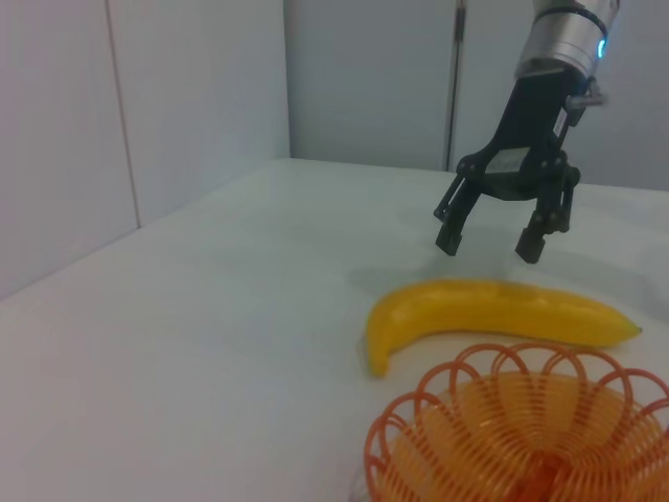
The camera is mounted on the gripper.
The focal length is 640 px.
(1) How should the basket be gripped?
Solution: Gently, by its rim
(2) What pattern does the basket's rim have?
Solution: Overlapping open loops
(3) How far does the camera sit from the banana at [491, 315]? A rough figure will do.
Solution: 0.46 m
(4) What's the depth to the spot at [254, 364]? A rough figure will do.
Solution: 0.44 m
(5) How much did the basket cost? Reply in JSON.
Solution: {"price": null, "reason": "can't tell from the photo"}
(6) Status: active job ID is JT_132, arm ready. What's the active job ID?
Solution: JT_132
